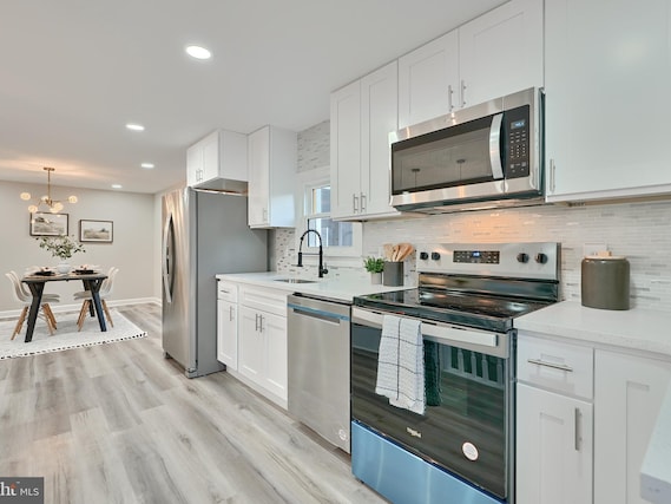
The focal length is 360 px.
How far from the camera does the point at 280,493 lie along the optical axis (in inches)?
69.0

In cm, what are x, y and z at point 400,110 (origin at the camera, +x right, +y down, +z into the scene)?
(39, -85, 214)

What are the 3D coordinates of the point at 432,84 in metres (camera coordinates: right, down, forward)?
(0.54, -0.93, 1.97)

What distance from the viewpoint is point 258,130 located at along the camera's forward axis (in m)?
3.56

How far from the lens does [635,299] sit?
60.0 inches

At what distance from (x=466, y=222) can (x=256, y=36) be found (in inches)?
63.4

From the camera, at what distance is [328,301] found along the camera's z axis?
81.9 inches

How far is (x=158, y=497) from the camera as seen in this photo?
5.66 feet

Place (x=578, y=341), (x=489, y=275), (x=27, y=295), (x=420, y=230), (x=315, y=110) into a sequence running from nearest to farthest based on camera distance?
(x=578, y=341), (x=489, y=275), (x=420, y=230), (x=315, y=110), (x=27, y=295)

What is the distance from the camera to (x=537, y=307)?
5.06ft

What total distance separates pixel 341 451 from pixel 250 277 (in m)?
1.57

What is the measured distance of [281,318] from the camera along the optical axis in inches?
100

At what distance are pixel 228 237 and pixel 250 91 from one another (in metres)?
1.46

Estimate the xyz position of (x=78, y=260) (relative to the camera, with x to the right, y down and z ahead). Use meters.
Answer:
(-4.99, 0.16, 7.00)

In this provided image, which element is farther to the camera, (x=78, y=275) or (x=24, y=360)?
(x=78, y=275)

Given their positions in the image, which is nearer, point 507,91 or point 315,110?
point 507,91

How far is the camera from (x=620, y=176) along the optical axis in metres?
1.35

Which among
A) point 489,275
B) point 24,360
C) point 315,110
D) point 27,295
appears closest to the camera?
point 489,275

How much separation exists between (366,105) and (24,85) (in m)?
2.51

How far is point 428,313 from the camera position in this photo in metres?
1.51

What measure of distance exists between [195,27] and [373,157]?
1228 millimetres

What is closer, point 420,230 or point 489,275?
point 489,275

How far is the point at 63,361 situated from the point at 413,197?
4015 millimetres
